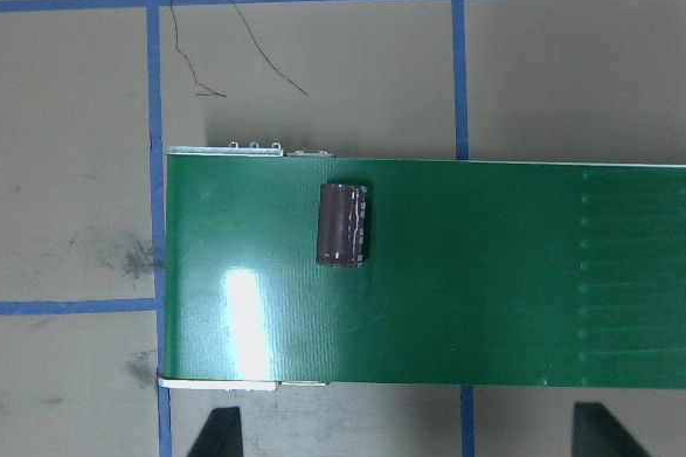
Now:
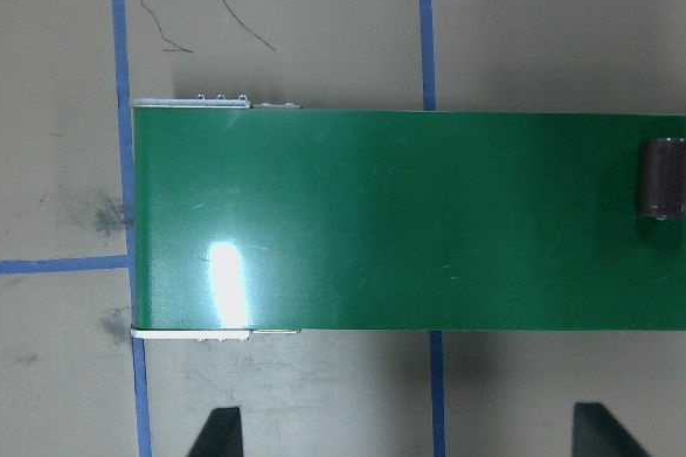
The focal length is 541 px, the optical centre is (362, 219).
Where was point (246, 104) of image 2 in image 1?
[279, 152]
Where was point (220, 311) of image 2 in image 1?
[247, 360]
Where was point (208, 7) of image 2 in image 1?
[241, 52]
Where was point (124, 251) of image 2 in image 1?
[152, 294]
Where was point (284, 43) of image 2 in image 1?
[316, 88]
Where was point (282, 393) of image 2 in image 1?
[307, 442]
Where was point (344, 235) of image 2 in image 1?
[375, 285]
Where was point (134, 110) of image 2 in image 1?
[168, 157]
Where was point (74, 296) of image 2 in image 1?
[100, 338]
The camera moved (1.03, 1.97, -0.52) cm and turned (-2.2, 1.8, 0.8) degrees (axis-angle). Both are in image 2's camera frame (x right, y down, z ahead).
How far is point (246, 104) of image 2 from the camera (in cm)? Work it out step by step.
In image 1: (279, 152)
Lens distortion: small
Without the rotation = (279, 152) rotated by (2.2, -1.8, -0.8) degrees = (260, 132)
Disparity in y = 132 - 104 = 28 px
Pixels from centre = 132 - 219 = -87 px
Depth = (focal length * move down - pixels from centre * move ahead) / disparity = (541 * 1.97 - (-87) * (-0.52)) / 28 = (1065.77 - 45.24) / 28 = 1020.53 / 28 = 36.4 cm
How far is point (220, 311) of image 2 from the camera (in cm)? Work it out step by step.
In image 1: (247, 360)
Lens distortion: small
Without the rotation = (247, 360) rotated by (2.2, -1.8, -0.8) degrees = (232, 341)
Disparity in y = 341 - 311 = 30 px
Pixels from centre = 341 - 219 = 122 px
Depth = (focal length * move down - pixels from centre * move ahead) / disparity = (541 * 1.97 - 122 * (-0.52)) / 30 = (1065.77 - (-63.44)) / 30 = 1129.21 / 30 = 37.6 cm
